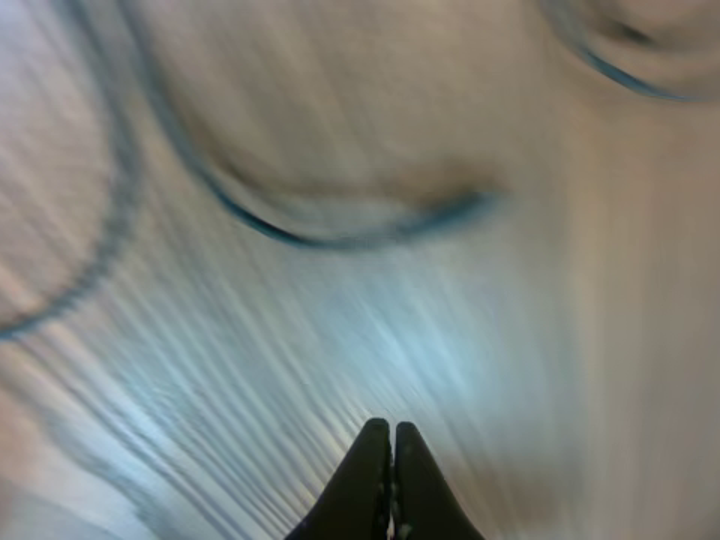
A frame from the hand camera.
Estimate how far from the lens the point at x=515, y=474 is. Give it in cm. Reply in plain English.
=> The point at x=515, y=474 has a depth from the camera of 31.5 cm.
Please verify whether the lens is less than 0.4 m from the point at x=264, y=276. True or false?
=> true
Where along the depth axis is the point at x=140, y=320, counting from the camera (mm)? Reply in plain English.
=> The point at x=140, y=320 appears at a camera distance of 186 mm.
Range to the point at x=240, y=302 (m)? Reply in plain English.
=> The point at x=240, y=302 lies at roughly 0.189 m from the camera.
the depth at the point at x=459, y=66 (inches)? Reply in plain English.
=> The z-distance from the camera to the point at x=459, y=66 is 5.9 in.
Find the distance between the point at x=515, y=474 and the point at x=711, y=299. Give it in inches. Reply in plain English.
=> A straight line from the point at x=515, y=474 to the point at x=711, y=299 would be 6.4 in long.
